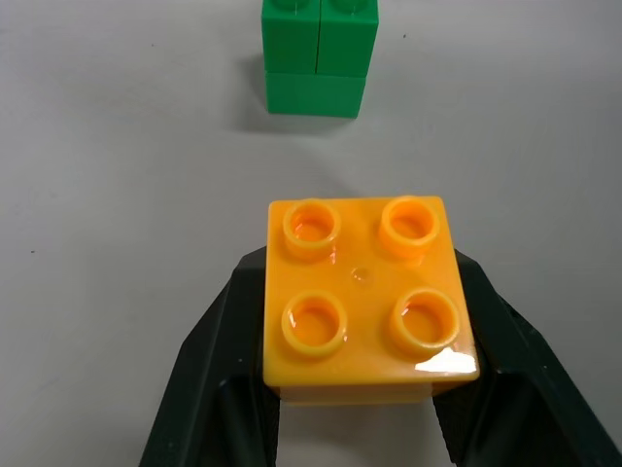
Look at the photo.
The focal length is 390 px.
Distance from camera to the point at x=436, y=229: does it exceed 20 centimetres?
No.
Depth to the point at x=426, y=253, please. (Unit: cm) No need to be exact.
Around 7 centimetres.
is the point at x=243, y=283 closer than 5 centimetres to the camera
No.
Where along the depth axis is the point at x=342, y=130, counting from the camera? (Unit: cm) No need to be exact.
Looks like 13 centimetres.
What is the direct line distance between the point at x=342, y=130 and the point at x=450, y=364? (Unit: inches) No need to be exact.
Approximately 3 inches.
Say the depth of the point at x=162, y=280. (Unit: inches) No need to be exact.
4 inches from the camera.
